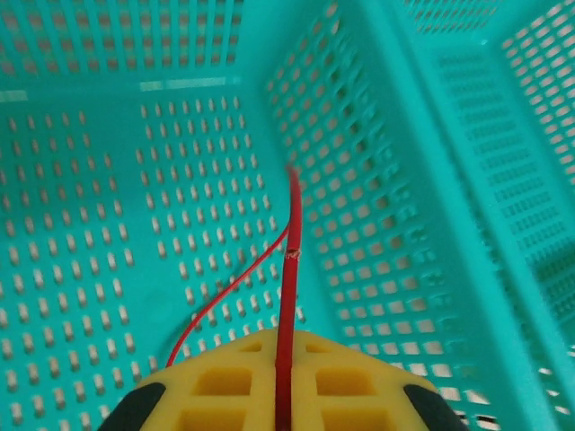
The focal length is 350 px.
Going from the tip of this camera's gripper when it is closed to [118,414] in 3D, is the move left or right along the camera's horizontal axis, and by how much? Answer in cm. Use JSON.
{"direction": "left", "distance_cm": 2.7}

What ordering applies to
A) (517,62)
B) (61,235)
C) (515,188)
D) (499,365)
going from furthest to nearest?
(517,62), (515,188), (61,235), (499,365)

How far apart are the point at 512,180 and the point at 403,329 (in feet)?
0.733

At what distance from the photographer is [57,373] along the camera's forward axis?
174 millimetres

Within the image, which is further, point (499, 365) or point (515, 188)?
point (515, 188)

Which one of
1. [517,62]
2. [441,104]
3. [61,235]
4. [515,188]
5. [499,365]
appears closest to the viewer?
[499,365]

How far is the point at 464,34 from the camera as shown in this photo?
0.340 meters

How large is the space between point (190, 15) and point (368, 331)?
20.8 centimetres

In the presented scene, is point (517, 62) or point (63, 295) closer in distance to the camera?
point (63, 295)

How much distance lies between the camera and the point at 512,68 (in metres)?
0.345

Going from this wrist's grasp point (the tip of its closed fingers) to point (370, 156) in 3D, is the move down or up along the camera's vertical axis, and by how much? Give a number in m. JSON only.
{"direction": "up", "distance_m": 0.066}

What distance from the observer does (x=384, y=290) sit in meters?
0.185

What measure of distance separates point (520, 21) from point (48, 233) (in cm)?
42.6

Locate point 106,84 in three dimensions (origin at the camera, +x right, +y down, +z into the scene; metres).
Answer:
(-0.108, -0.082, 0.215)

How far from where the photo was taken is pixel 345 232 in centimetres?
19.9

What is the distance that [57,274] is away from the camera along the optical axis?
0.607 feet

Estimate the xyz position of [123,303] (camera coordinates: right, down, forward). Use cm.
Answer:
(-8.6, 4.7, 19.2)

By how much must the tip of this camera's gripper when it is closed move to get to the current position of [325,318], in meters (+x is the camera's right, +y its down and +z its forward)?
(0.027, 0.028, 0.126)

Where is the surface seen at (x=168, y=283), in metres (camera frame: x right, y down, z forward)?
(-0.065, 0.037, 0.202)

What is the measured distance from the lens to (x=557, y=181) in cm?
33.3

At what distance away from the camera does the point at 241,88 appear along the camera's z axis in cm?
24.8

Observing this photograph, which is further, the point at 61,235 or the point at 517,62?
the point at 517,62

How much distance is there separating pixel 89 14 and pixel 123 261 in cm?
13.2

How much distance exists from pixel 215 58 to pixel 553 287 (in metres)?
0.330

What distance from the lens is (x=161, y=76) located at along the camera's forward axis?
0.748ft

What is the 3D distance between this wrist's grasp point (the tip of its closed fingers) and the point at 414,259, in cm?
9.7

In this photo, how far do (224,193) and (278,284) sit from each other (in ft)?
0.223
